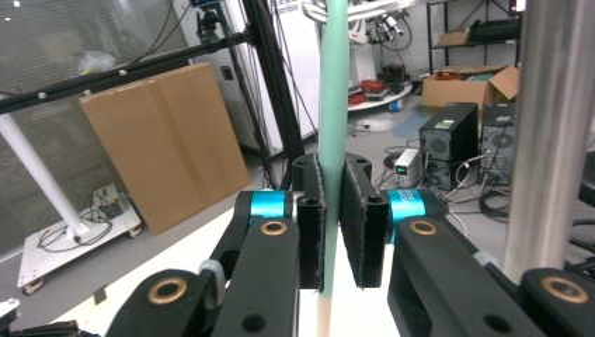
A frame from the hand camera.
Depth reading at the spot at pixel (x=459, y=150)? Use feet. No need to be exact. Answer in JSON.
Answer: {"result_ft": 5}
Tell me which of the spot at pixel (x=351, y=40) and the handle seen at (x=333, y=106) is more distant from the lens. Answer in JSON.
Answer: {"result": "spot at pixel (x=351, y=40)"}
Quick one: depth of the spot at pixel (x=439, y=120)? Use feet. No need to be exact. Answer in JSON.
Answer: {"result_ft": 5}
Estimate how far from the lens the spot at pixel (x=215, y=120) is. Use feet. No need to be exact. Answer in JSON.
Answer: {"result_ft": 7}
